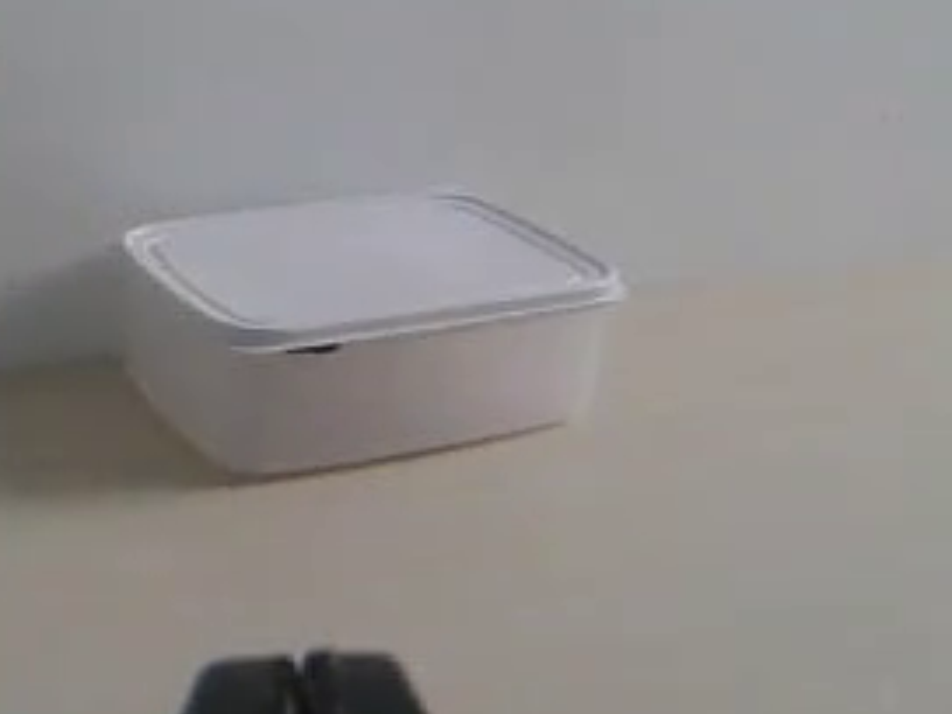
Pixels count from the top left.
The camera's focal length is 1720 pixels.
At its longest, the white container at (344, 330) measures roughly 20.0 cm.
